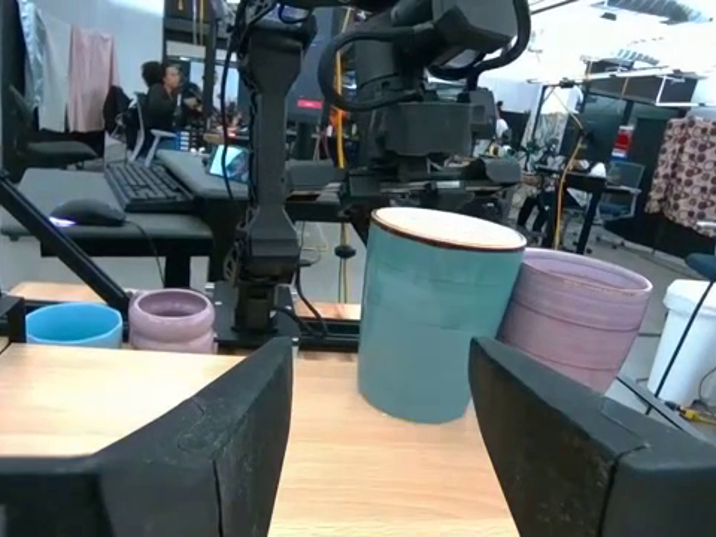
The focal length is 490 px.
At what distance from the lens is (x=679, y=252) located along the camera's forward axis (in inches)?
193.27

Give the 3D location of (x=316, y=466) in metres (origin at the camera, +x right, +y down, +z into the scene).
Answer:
(-0.022, 0.107, 0.259)

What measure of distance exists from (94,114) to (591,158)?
4573 mm

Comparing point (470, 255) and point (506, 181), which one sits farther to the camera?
point (506, 181)

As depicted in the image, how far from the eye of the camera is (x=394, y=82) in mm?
370

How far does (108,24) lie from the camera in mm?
4439

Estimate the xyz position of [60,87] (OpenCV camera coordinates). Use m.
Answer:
(-2.505, -1.526, 3.930)

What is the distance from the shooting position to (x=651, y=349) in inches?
122.82

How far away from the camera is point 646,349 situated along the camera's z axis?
3.113 metres

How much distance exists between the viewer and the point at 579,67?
15.590 feet

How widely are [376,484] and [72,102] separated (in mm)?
4786

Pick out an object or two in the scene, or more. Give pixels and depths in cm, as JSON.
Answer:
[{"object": "green mug", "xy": [427, 312], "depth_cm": 28.0}, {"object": "purple mug", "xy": [569, 324], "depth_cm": 28.8}]

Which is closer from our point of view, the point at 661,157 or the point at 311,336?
the point at 311,336

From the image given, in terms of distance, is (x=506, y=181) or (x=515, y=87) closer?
(x=506, y=181)

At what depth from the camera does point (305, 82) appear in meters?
1.023

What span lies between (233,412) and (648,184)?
600.9 cm

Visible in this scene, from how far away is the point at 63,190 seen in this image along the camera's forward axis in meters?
1.062

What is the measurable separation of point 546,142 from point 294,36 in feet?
15.075
